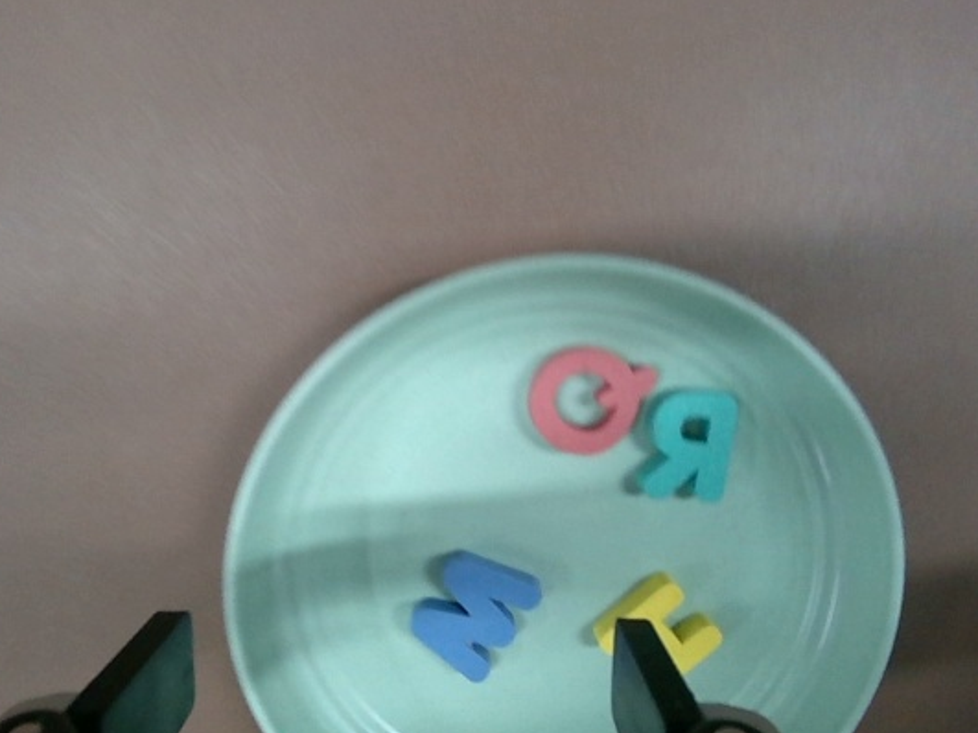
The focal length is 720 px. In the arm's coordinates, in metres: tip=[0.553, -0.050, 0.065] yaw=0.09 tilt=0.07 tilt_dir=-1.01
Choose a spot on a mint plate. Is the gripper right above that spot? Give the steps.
Mint plate: at (389, 468)
Going straight down, the gripper lands at: (411, 548)
Gap right in the picture ≈ -0.006 m
Gap up in the picture ≈ 0.027 m
Picture right, in the arm's axes = (cos(yaw), sin(yaw)) = (cos(0.09), sin(0.09)) = (0.996, 0.090)
Picture up, in the arm's axes = (-sin(yaw), cos(yaw)) = (-0.090, 0.996)
Move = gap right * picture right + gap up * picture up = -0.006 * (0.996, 0.090) + 0.027 * (-0.090, 0.996) = (-0.008, 0.026) m
Target = tip + move = (0.553, -0.050) + (-0.008, 0.026) = (0.545, -0.024) m
Distance to move = sqrt((-0.008)^2 + 0.026^2) = 0.027 m
Lined up (within 0.02 m)? 0.027 >= 0.02, so no
